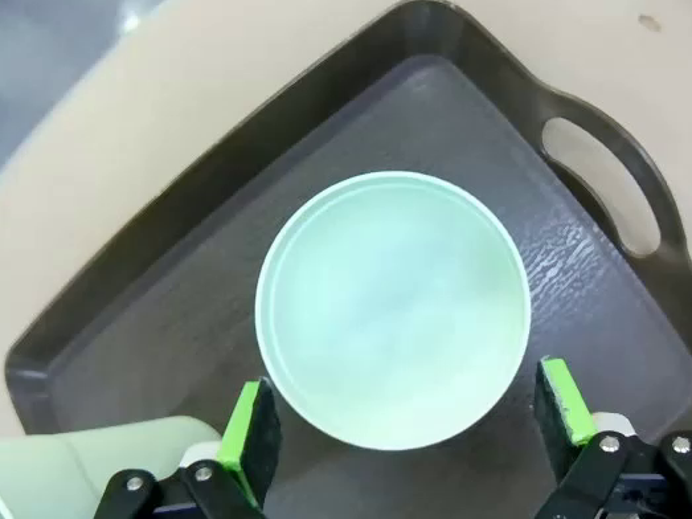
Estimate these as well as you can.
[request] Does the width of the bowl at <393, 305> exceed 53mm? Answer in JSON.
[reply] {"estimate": true}
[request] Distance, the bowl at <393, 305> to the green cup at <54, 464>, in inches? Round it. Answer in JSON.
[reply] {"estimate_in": 7}
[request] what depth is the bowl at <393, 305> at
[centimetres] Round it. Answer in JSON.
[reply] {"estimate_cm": 23}
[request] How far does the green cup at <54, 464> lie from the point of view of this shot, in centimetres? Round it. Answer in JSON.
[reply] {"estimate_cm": 13}
